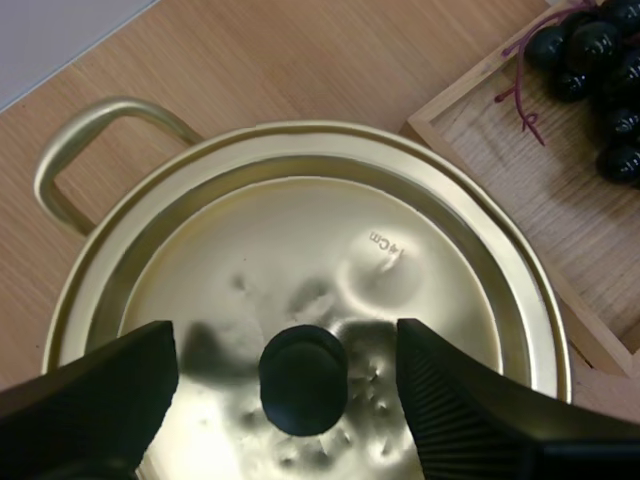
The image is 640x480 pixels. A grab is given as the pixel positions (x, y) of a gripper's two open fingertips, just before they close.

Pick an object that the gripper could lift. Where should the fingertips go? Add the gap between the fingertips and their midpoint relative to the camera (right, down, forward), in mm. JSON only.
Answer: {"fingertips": [[230, 349], [382, 385]], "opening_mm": 48, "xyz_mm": [-7, 40, 120]}

